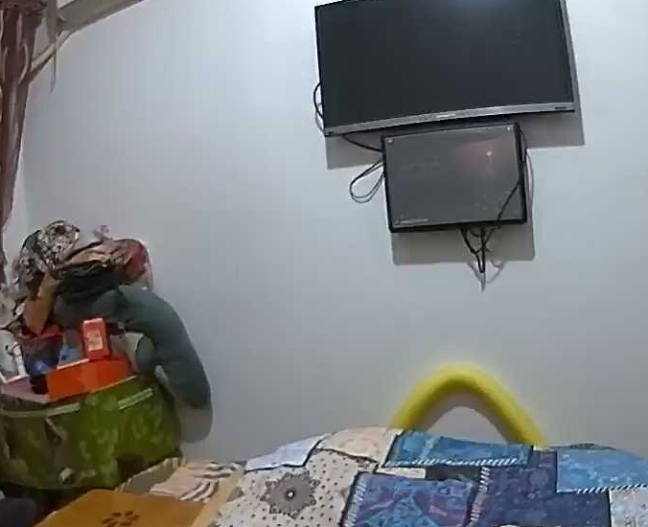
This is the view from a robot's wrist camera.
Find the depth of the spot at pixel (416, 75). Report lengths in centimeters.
Depth: 163.9 centimeters.

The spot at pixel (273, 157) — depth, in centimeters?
It's about 187.0 centimeters away.

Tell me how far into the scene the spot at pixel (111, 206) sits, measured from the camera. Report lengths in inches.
Close to 82.4 inches.

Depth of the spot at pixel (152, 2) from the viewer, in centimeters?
Somewhere near 203.0 centimeters.

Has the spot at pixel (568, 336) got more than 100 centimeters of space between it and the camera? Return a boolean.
True

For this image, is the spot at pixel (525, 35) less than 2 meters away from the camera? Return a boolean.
True

